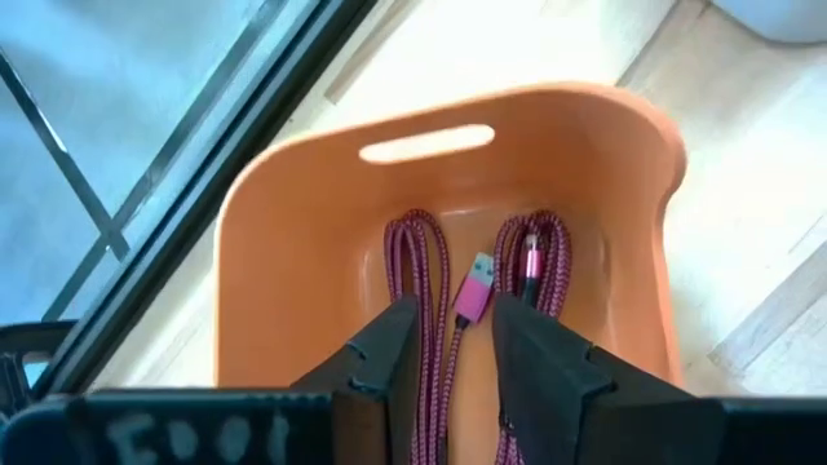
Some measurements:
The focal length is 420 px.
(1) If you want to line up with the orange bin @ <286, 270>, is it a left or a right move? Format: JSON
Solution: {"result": "left"}
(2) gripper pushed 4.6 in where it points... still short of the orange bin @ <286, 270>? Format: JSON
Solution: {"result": false}
